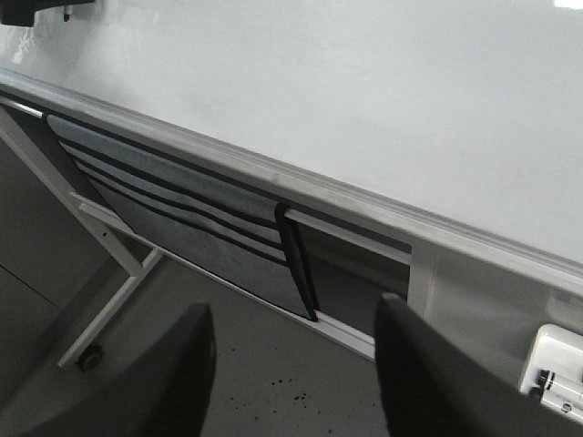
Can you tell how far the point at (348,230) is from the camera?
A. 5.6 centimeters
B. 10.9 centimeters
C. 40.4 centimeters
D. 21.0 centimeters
C.
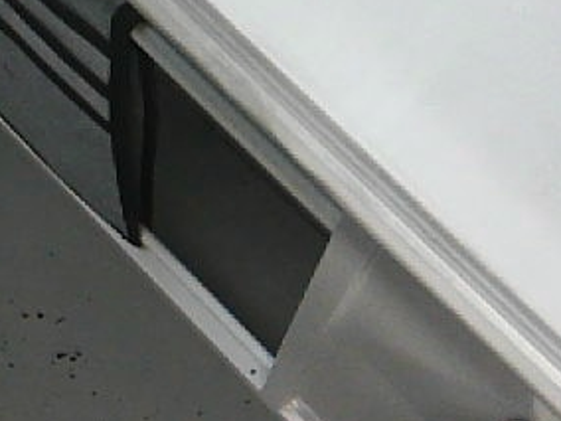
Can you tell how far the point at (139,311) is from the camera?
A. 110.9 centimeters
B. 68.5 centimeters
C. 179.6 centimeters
A.
